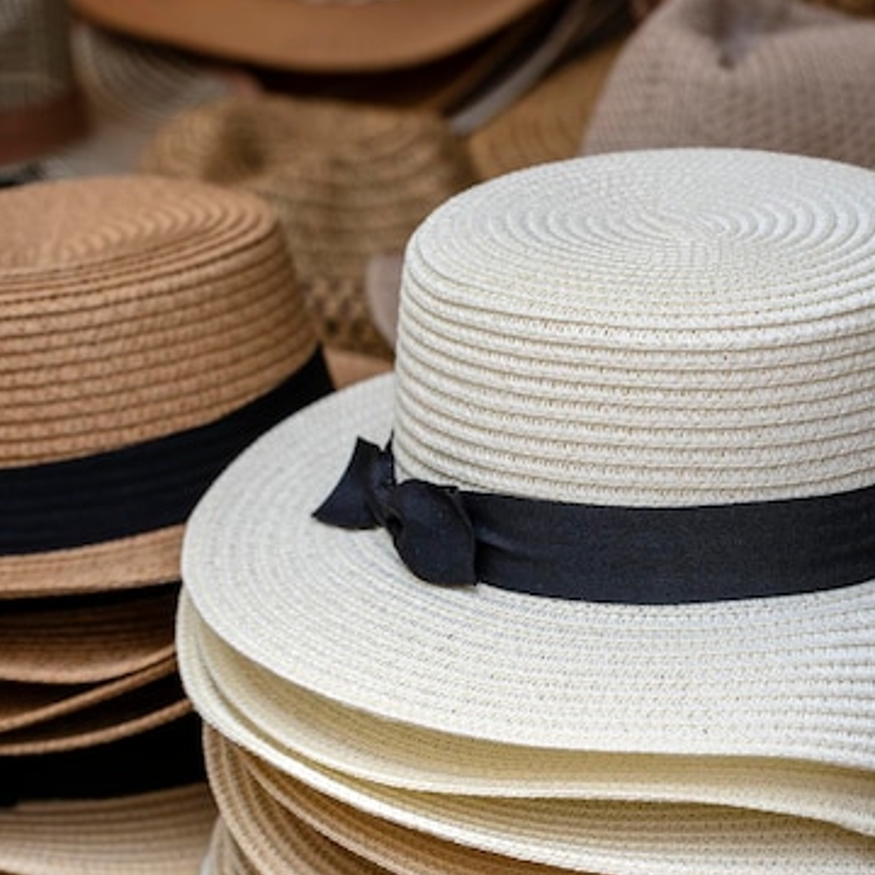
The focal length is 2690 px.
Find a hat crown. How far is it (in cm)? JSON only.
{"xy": [681, 334], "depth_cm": 85.6}
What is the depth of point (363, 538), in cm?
96.9
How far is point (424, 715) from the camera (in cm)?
85.2
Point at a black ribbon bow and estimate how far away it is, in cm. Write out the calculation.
Position in the image: (404, 516)
Edges: (343, 475), (475, 565)
Size in pixels = sqrt((475 - 343)^2 + (565 - 475)^2) = 160 px
Real size: about 5.4 cm
Distance from the camera = focal length * real size / size in pixels = 2690 * 5.4 / 160 = 90.8 cm
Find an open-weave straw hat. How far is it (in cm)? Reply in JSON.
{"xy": [664, 426], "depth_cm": 86.2}
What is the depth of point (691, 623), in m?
0.876
